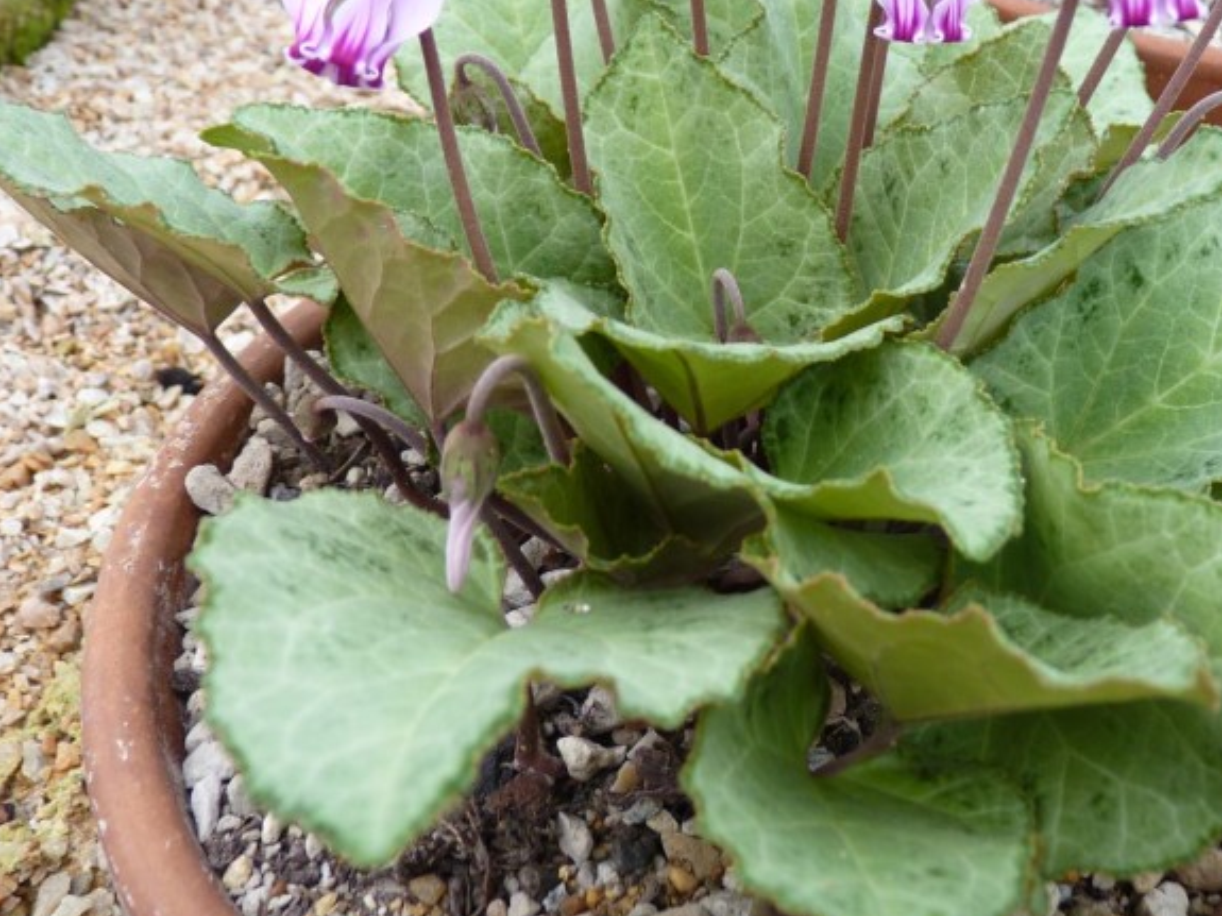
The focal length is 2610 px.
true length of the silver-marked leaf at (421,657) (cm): 7
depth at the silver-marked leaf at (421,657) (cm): 33
